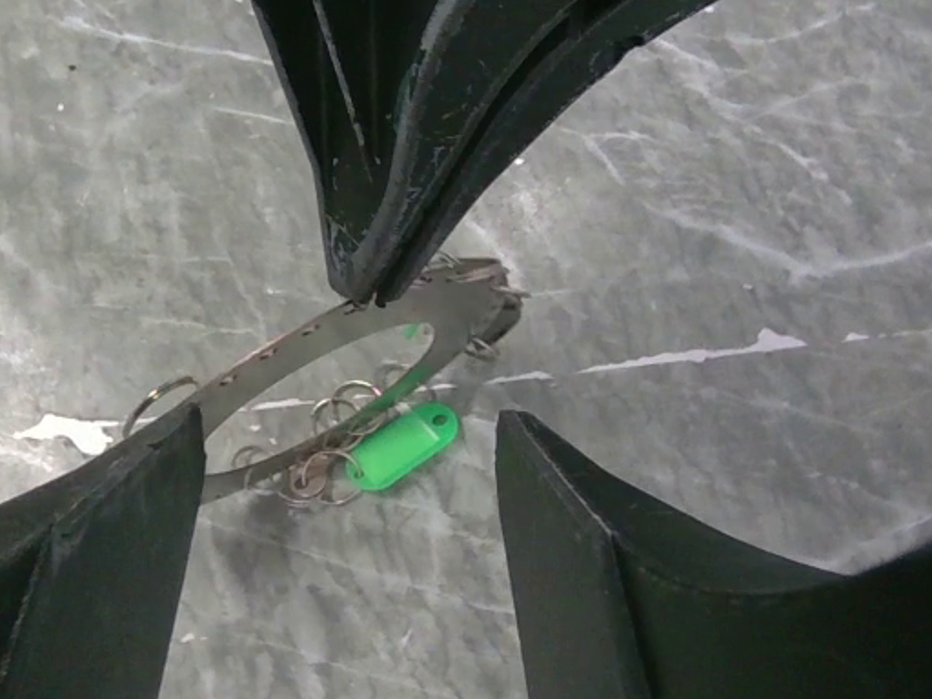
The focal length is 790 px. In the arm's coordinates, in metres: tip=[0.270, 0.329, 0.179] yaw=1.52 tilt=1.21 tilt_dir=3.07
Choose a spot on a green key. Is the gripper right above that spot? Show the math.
Green key: pixel (415, 435)
Going straight down, the gripper lands at: (339, 524)
Offset right in the image: about 0.028 m
Offset up in the image: about 0.032 m
Image right, in the arm's axes = (cos(yaw), sin(yaw)) = (cos(1.52), sin(1.52)) = (0.051, 0.999)
Image up, in the arm's axes = (-sin(yaw), cos(yaw)) = (-0.999, 0.051)
Move = offset right * image right + offset up * image up = 0.028 * (0.051, 0.999) + 0.032 * (-0.999, 0.051) = (-0.031, 0.030) m
Goal = tip + move = (0.270, 0.329) + (-0.031, 0.030) = (0.239, 0.359) m
Distance to move = sqrt((-0.031)^2 + 0.030^2) = 0.043 m
Lined up (within 0.02 m)? 0.043 >= 0.02, so no
